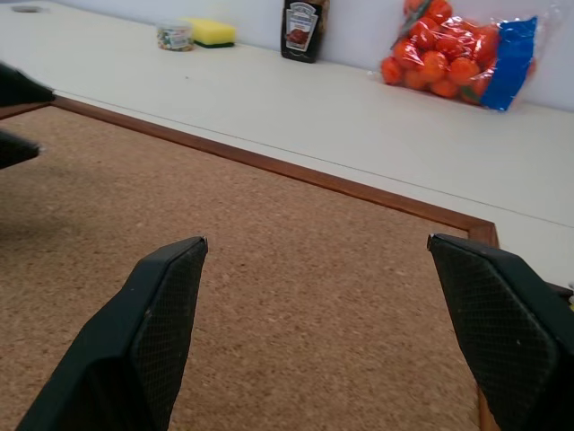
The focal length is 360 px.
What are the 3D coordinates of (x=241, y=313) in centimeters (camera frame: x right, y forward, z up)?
(-1.8, 15.3, -4.3)

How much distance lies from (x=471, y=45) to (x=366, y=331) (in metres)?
0.501

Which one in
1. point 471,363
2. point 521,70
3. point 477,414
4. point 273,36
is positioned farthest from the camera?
point 273,36

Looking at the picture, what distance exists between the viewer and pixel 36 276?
0.515 ft

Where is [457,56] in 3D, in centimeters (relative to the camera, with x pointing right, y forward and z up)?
(25.2, 49.8, 22.8)

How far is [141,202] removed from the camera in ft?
0.690

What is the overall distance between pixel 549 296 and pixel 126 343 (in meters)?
0.077

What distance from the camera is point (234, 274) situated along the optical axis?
17.1 centimetres

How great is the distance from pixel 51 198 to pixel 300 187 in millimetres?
154

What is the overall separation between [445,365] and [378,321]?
0.031 metres

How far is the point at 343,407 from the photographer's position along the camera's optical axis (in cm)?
12.5

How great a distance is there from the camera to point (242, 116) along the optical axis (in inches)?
14.45

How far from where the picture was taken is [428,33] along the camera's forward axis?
1.643 feet

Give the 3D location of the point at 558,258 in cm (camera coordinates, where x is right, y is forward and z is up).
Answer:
(18.8, 23.6, -2.9)

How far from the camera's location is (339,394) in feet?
0.423

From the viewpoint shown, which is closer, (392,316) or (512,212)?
(392,316)

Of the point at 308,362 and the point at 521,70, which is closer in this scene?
the point at 308,362

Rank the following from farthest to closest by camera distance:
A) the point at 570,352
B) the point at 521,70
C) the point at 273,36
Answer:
the point at 273,36, the point at 521,70, the point at 570,352

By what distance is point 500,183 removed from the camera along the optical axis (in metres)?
0.317

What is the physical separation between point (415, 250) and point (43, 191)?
223 millimetres

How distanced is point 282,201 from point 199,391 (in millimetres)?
131

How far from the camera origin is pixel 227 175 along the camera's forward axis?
0.248m

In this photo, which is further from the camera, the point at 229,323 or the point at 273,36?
the point at 273,36
